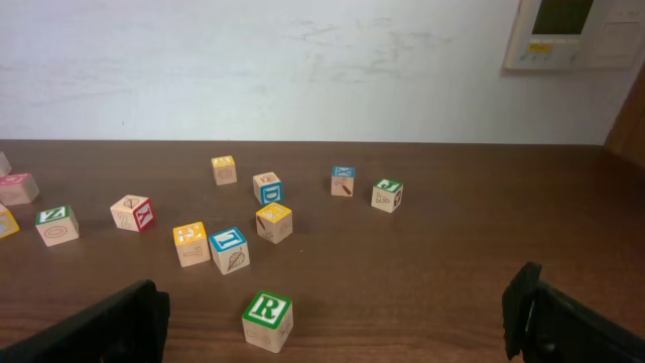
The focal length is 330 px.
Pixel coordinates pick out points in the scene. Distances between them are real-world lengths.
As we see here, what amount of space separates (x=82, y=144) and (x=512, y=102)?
2.622 ft

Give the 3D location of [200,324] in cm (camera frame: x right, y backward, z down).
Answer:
(-10.3, -28.0, 12.4)

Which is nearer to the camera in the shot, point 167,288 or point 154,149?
point 167,288

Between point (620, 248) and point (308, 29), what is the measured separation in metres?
0.51

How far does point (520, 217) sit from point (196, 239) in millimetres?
399

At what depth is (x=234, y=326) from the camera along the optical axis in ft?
0.92

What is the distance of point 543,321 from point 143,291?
103 millimetres

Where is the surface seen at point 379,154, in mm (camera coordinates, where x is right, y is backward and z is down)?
(107, -586, -46)

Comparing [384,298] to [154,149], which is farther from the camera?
[154,149]

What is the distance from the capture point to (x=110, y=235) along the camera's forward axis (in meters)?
0.38

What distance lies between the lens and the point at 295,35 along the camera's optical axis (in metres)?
0.53

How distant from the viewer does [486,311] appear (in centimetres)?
29.6

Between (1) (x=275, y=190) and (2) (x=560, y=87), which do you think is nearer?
(1) (x=275, y=190)

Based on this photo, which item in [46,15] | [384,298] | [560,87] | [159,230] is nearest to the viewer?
[384,298]

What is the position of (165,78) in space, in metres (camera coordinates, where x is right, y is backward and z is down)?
(-0.267, -0.565, -0.178)

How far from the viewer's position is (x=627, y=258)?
35.8 centimetres

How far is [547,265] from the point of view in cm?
34.7

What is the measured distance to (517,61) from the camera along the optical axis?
0.55 metres

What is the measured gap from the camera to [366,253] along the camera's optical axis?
0.36 meters

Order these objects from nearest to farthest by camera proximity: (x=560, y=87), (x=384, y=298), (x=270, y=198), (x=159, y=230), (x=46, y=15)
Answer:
1. (x=384, y=298)
2. (x=159, y=230)
3. (x=270, y=198)
4. (x=46, y=15)
5. (x=560, y=87)

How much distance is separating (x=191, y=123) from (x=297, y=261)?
1.279 ft

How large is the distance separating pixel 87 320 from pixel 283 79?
1.787 ft

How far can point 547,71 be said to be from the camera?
1.863 feet
